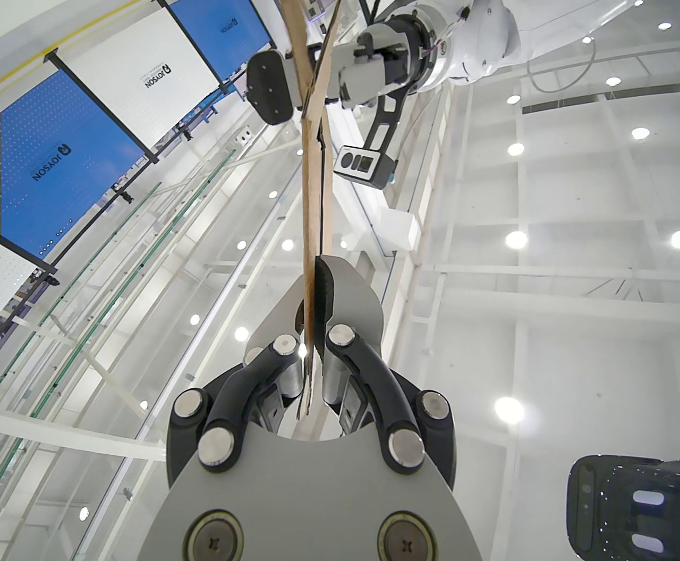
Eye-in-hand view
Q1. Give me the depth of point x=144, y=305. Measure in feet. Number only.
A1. 14.1

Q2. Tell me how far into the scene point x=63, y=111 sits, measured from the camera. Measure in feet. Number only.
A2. 6.4

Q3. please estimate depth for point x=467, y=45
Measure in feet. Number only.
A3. 0.7

